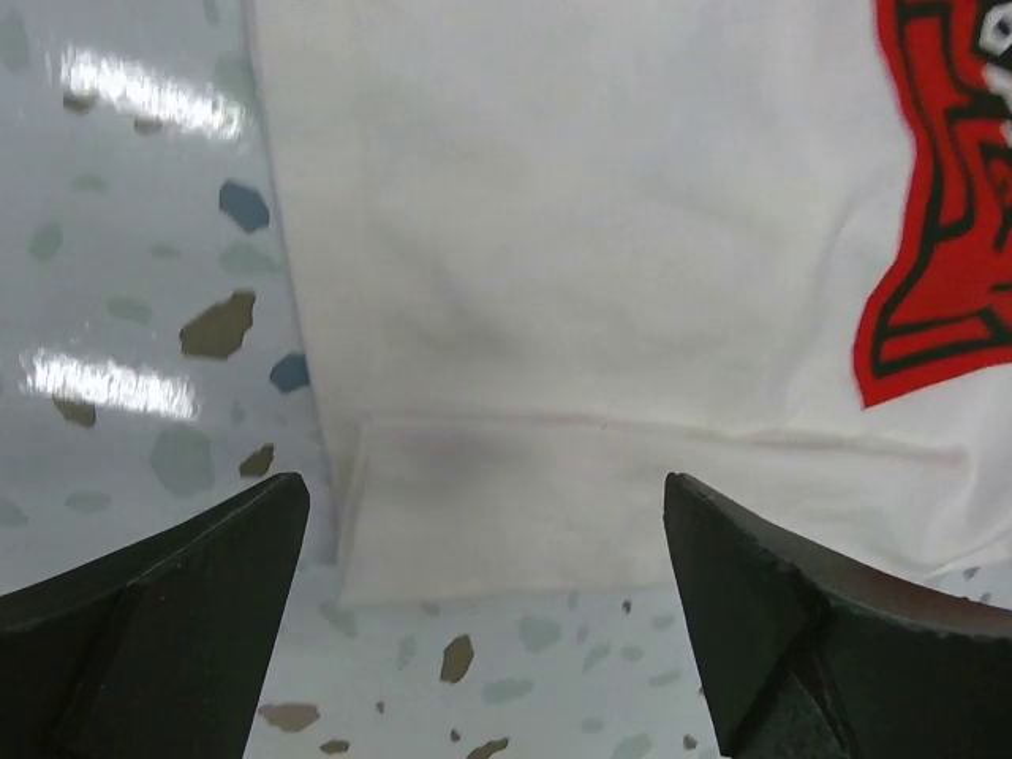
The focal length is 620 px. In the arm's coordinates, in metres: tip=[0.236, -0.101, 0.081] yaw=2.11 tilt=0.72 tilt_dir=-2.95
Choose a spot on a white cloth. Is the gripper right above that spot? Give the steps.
White cloth: at (592, 230)
Going straight down, the gripper lands at: (431, 423)
Offset right in the image ≈ 0.057 m
Offset up in the image ≈ 0.066 m
Image right, in the arm's axes = (cos(yaw), sin(yaw)) = (cos(2.11), sin(2.11)) = (-0.513, 0.858)
Image up, in the arm's axes = (-sin(yaw), cos(yaw)) = (-0.858, -0.513)
Move = offset right * image right + offset up * image up = 0.057 * (-0.513, 0.858) + 0.066 * (-0.858, -0.513) = (-0.086, 0.015) m
Target = tip + move = (0.236, -0.101) + (-0.086, 0.015) = (0.150, -0.086) m
Distance to move = sqrt((-0.086)^2 + 0.015^2) = 0.087 m
Lined up (within 0.02 m)? 0.087 >= 0.02, so no
